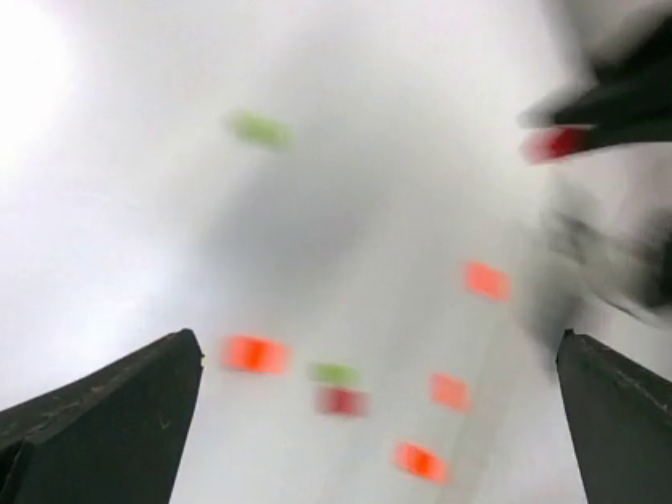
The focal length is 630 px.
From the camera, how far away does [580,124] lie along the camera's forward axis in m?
0.27

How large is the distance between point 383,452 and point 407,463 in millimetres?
28

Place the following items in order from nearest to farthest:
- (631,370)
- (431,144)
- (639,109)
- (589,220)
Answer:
(631,370), (639,109), (431,144), (589,220)

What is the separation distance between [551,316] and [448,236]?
178 mm

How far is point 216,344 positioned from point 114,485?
21.8 centimetres

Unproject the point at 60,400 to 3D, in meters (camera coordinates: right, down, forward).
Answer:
(-0.044, 0.024, 0.105)

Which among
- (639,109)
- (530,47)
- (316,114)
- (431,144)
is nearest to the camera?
(639,109)

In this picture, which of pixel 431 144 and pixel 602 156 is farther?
pixel 602 156

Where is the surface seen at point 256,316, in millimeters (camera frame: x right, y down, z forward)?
(-42, 35, 344)

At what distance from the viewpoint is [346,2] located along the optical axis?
0.40 meters

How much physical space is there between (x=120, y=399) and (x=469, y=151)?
16.49 inches

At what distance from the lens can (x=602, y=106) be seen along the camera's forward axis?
255 millimetres

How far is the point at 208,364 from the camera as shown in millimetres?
324

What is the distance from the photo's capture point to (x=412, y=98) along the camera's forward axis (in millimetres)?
446

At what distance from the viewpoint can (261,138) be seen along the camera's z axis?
13.87 inches

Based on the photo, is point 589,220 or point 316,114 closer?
point 316,114

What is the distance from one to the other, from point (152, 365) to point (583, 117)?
0.698ft

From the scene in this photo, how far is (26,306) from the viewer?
26.7 cm

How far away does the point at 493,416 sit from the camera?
50.2cm

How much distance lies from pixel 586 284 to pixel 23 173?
0.54m

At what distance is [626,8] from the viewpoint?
71.3cm

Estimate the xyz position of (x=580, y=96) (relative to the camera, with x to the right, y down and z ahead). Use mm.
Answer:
(105, -67, 262)

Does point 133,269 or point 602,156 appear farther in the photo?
point 602,156
